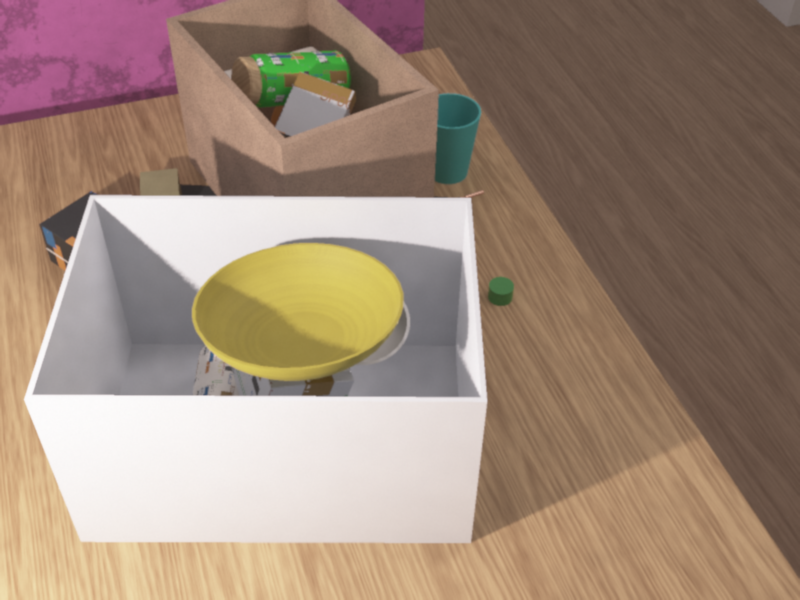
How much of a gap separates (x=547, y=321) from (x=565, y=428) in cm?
15.7

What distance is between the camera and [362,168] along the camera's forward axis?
1170 millimetres

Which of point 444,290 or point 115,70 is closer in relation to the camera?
point 444,290

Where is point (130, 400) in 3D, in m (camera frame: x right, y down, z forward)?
(-0.222, 0.083, 0.845)

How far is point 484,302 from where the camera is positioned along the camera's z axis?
1235 mm

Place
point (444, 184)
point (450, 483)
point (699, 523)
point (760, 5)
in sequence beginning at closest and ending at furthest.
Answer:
point (450, 483) → point (699, 523) → point (444, 184) → point (760, 5)

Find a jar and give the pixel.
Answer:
[283, 72]

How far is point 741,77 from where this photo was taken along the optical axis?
3002 millimetres

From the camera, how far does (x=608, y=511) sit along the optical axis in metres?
1.033

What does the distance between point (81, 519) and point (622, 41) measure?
2.570 m

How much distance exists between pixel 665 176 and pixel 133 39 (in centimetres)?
156.5

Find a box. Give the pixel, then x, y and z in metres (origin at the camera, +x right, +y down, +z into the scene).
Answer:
[313, 105], at (-0.101, -0.228, 1.204)

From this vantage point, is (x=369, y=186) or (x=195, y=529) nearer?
(x=195, y=529)

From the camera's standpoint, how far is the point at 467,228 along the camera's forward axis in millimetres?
1013

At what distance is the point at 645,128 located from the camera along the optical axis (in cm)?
282.2

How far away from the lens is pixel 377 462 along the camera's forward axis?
0.909 metres

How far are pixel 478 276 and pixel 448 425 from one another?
0.422 m

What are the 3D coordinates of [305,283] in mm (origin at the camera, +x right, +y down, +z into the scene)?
(-95, -17, 1034)

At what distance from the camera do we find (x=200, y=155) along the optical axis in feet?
4.459
